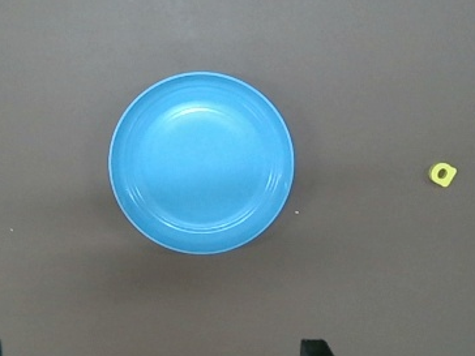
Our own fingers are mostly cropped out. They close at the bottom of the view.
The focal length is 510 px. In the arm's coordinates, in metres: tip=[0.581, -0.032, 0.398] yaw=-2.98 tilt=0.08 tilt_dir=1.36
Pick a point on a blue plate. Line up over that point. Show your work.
Blue plate: pixel (201, 146)
Spot straight below the gripper: (186, 155)
Offset right in the picture ≈ 0.018 m
Offset up in the picture ≈ 0.009 m
Picture right, in the arm's axes = (cos(yaw), sin(yaw)) = (cos(-2.98), sin(-2.98)) = (-0.987, -0.161)
Picture up, in the arm's axes = (-sin(yaw), cos(yaw)) = (0.161, -0.987)
Move = offset right × picture right + offset up × picture up = 0.018 × (-0.987, -0.161) + 0.009 × (0.161, -0.987) = (-0.016, -0.012) m
Goal = tip + move = (0.581, -0.032) + (-0.016, -0.012) = (0.565, -0.044) m
Length of the move = √((-0.016)² + (-0.012)²) = 0.02000 m
Lined up before the move (within 0.02 m)? 0.02000 ≥ 0.02, so no
